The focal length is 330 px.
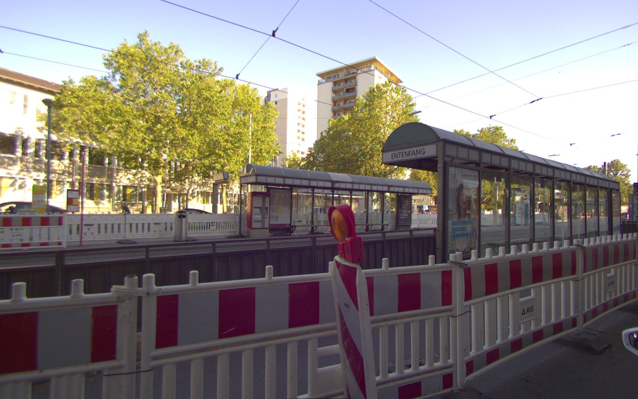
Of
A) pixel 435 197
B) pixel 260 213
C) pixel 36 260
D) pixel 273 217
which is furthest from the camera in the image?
pixel 273 217

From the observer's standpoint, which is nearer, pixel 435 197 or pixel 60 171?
pixel 435 197

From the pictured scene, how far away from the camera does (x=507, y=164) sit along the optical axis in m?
7.99

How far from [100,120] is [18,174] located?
39.1ft

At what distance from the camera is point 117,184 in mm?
38060

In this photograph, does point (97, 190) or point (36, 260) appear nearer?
point (36, 260)

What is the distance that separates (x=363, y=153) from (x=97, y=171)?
33520mm

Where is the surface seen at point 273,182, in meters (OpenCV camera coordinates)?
(-2.15, -0.86, 14.59)

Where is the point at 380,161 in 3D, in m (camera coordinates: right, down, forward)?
(1.42, -0.92, 7.85)

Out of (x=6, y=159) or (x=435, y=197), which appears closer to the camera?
(x=435, y=197)

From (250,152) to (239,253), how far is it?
30.8 meters

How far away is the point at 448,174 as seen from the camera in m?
6.58

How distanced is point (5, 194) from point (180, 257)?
3198cm

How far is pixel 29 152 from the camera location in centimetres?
3060

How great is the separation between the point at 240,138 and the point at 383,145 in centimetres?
2984

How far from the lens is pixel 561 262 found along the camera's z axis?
351cm

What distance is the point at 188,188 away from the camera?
42.3 metres

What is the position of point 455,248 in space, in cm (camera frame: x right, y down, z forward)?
(269, 90, 658)

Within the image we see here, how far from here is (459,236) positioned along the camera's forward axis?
6.76 meters

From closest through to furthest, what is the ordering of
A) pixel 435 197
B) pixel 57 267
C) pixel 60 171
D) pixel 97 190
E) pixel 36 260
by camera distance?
1. pixel 435 197
2. pixel 57 267
3. pixel 36 260
4. pixel 60 171
5. pixel 97 190

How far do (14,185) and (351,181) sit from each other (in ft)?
107

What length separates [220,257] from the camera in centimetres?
911

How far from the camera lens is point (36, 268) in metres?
7.38
